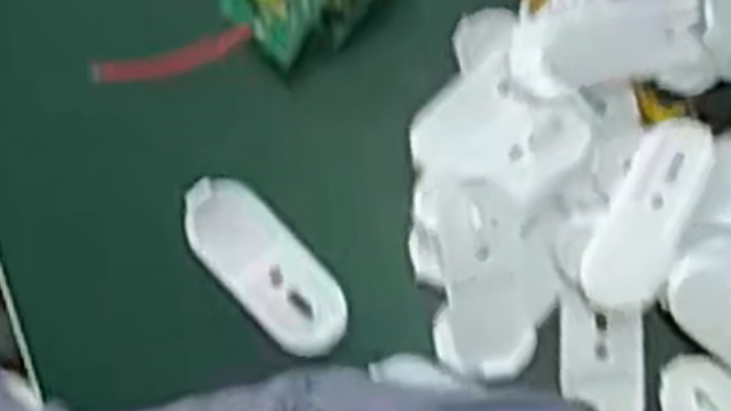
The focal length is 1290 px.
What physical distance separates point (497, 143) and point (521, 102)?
0.012 meters

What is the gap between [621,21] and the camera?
30.6 centimetres

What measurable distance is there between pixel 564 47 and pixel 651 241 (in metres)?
0.051

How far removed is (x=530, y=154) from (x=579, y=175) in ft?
0.043

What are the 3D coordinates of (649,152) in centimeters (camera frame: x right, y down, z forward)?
(6.9, -1.3, 31.0)

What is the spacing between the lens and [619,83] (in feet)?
1.025

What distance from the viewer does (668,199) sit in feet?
1.006

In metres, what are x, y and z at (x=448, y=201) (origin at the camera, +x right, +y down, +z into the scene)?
(0.020, -0.001, 0.314)

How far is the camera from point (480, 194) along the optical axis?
0.312 m

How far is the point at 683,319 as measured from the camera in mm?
303

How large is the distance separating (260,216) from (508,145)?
6.5 cm

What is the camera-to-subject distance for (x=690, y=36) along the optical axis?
0.304 metres

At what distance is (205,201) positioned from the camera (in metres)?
0.329

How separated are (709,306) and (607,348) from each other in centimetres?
2.7

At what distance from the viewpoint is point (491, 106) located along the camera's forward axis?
1.053ft

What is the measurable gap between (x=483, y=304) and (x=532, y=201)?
1.12 inches

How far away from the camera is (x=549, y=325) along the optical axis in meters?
0.314

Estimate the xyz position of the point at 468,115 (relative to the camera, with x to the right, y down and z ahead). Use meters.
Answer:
(0.026, -0.023, 0.322)
